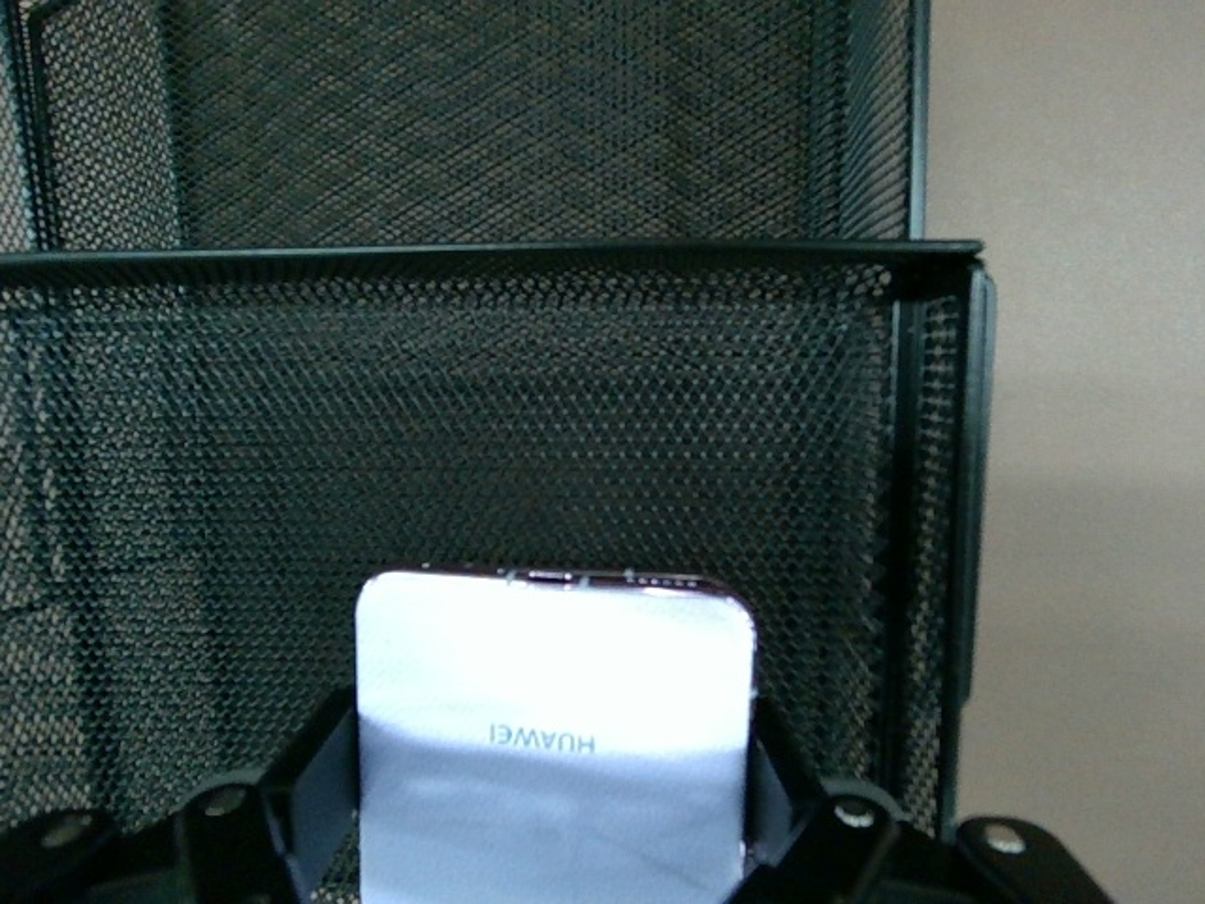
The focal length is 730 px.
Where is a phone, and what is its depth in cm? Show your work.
Pixel: (554, 716)
Opposite edges: (360, 736), (748, 736)
Size in the image = 748 - 360 = 388 px
Physical size ≈ 7.4 cm
Distance = focal length × physical size / size in the image = 730 × 7.4 / 388 = 13.9 cm
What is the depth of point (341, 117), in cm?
27.1
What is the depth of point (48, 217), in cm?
22.1
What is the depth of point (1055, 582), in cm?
27.1
